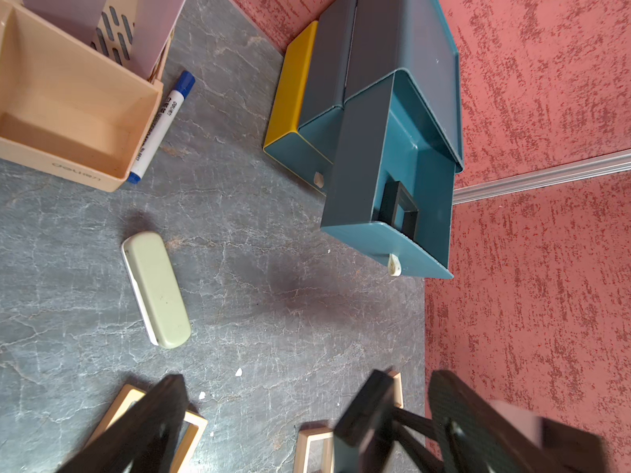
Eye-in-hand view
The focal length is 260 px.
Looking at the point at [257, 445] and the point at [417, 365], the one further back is the point at [417, 365].
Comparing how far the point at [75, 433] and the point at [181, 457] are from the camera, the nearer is the point at [75, 433].
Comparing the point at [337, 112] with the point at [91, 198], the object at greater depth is the point at [337, 112].
